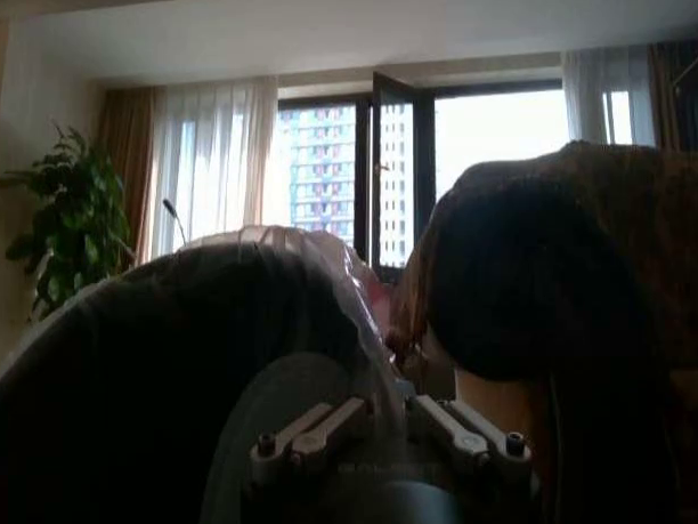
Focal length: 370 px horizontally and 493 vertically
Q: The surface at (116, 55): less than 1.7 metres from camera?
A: No
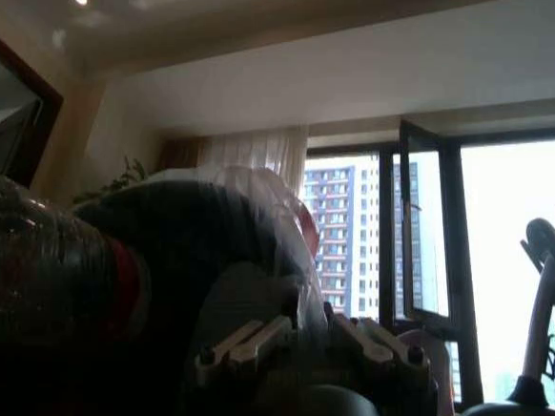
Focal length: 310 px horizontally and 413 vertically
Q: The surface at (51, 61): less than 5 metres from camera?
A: Yes
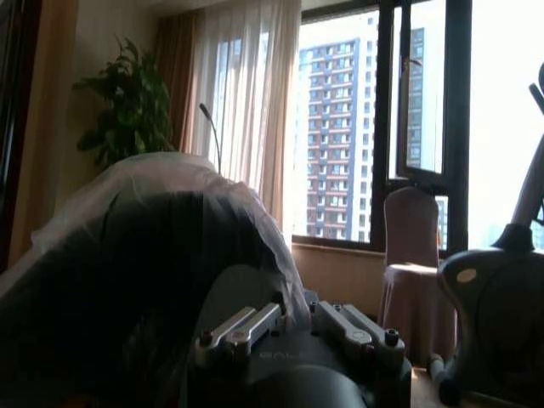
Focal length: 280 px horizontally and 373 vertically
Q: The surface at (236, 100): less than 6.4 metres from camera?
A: Yes
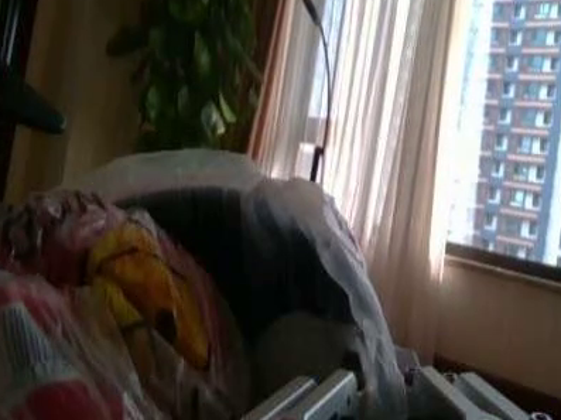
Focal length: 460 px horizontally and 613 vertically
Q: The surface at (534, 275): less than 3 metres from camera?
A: Yes
